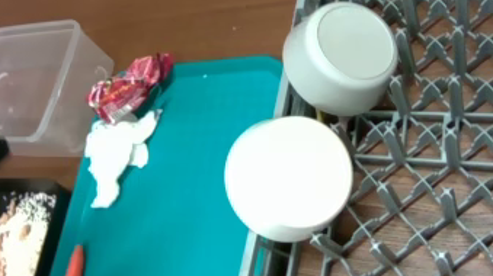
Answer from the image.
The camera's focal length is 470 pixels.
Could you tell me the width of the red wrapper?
2.0 inches

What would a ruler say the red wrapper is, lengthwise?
4.9 inches

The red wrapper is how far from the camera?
25.6 inches

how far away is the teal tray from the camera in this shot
22.4 inches

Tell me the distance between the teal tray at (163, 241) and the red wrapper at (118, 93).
8.5 inches

